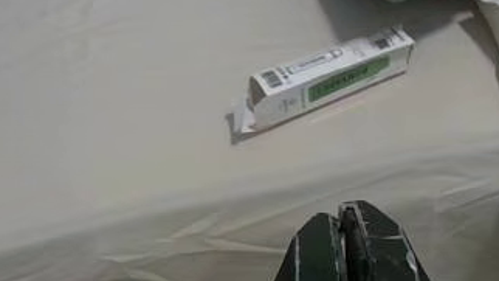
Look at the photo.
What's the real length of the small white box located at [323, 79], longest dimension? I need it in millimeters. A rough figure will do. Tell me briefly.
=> Around 156 mm, longest side.
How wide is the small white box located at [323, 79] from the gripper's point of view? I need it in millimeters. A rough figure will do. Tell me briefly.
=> About 37 mm across.
